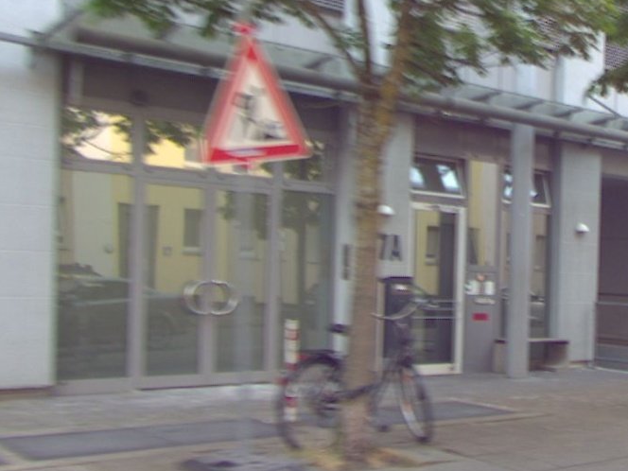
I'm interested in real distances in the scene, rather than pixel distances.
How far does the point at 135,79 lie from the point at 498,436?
5.60 metres

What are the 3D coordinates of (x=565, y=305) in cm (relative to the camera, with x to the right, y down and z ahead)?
(386, 103, 1398)

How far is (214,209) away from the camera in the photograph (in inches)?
438

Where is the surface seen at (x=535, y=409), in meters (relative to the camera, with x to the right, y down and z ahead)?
(2.27, 1.70, 9.29)

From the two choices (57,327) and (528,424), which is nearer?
(528,424)

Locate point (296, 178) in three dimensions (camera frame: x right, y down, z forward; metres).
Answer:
(-0.18, -0.67, 11.77)

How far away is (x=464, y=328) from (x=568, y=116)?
3.15m

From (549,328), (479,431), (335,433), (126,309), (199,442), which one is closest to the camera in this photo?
(335,433)

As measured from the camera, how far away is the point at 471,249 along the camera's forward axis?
15.9m

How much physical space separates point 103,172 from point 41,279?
131cm

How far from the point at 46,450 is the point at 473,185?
10.2 metres

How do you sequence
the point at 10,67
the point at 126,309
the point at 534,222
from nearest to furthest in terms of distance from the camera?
the point at 10,67 < the point at 126,309 < the point at 534,222

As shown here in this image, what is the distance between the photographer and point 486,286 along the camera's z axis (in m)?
13.3

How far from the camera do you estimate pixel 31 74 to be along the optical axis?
32.5 ft

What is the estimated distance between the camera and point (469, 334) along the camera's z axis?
43.0 feet

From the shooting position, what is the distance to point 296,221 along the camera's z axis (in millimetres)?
11830

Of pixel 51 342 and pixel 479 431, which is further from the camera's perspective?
pixel 51 342

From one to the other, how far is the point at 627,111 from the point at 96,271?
768 cm

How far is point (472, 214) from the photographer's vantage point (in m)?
15.7

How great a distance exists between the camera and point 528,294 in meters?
12.5

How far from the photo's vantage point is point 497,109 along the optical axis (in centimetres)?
1165

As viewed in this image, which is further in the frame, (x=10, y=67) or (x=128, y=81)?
(x=128, y=81)

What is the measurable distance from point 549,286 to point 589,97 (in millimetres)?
2897
